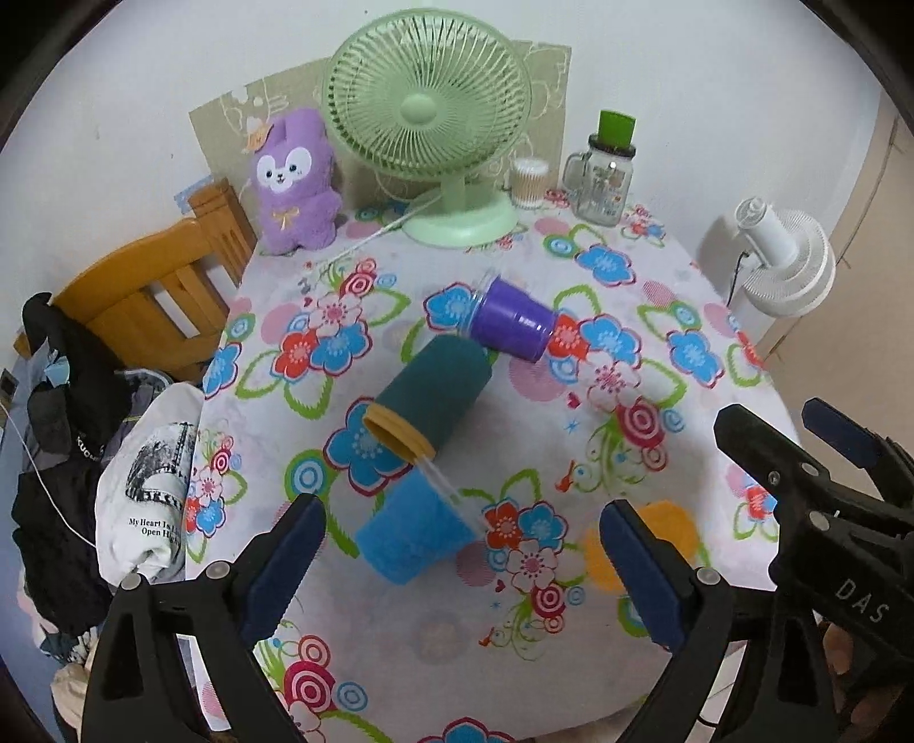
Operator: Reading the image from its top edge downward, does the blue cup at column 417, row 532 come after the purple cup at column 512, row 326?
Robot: Yes
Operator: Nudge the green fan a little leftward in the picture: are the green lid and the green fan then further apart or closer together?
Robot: Further apart
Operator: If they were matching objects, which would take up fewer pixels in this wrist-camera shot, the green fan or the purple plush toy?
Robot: The purple plush toy
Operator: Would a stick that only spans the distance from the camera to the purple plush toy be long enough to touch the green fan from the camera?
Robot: Yes
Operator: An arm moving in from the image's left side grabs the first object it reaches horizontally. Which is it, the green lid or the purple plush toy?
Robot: The purple plush toy
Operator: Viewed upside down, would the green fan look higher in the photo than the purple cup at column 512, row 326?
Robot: No
